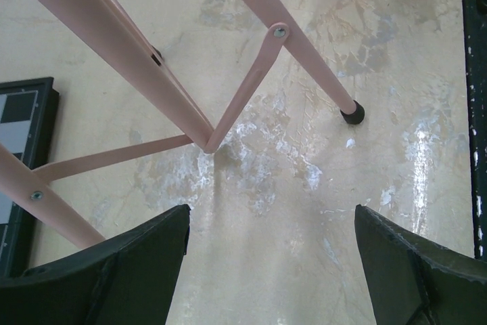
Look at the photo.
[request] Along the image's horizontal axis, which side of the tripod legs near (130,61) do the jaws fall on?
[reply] right
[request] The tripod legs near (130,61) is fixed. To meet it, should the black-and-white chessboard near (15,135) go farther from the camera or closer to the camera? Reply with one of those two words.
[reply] closer
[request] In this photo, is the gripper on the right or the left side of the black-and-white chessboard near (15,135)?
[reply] right
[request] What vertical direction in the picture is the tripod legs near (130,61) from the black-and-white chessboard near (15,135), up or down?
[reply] up
